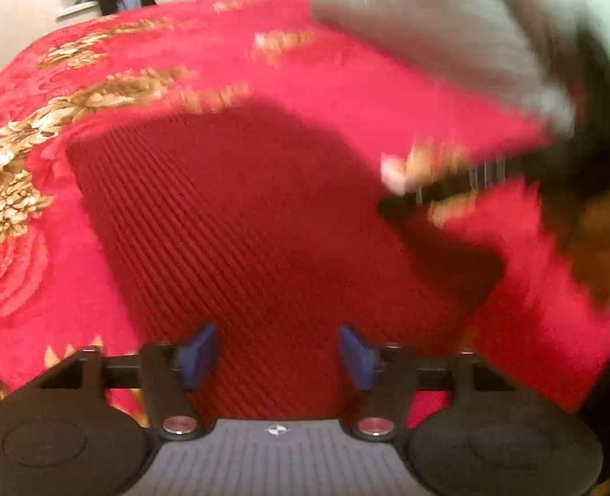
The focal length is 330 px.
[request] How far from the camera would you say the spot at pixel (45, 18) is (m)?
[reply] It's 1.086 m away.
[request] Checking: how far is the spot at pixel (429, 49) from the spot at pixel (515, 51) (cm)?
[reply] 21.6 cm or so.
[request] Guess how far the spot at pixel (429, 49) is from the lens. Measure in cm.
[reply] The camera is 65.6 cm from the spot at pixel (429, 49).
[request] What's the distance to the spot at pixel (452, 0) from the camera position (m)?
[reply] Somewhere near 0.523 m.
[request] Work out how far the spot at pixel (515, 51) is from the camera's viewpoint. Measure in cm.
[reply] 53.7 cm, roughly.
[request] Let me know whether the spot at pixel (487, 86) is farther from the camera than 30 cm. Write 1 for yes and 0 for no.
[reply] 1
